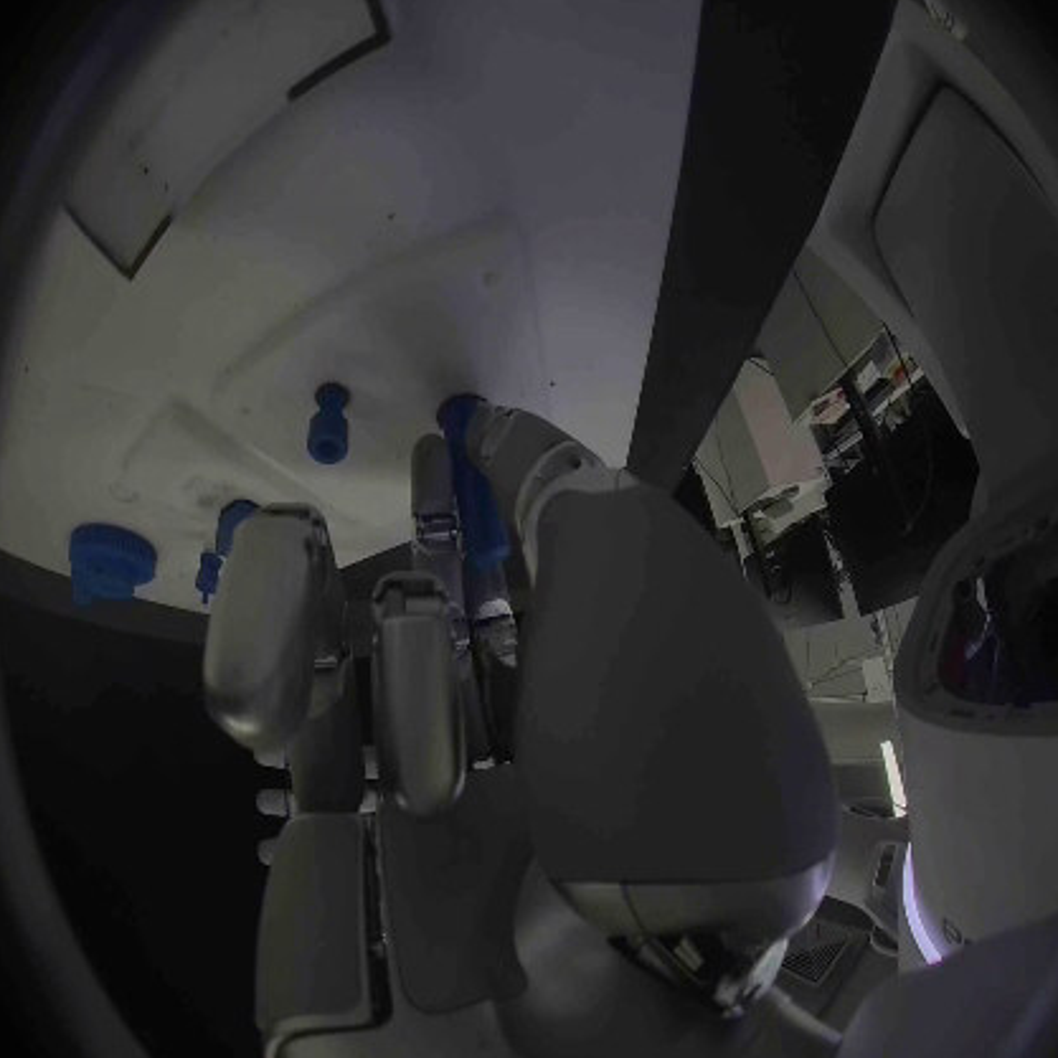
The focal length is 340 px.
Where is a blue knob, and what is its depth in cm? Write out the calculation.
Location: (328, 432)
Opposite edges: (326, 463), (330, 384)
Size in pixels = √((330 − 326)² + (463 − 384)²) = 79 px
Actual size ≈ 2.2 cm
Depth = focal length × actual size / size in pixels = 340 × 2.2 / 79 = 9.5 cm
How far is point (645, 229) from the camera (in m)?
0.087
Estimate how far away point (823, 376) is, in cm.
69.9
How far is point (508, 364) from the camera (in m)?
0.117
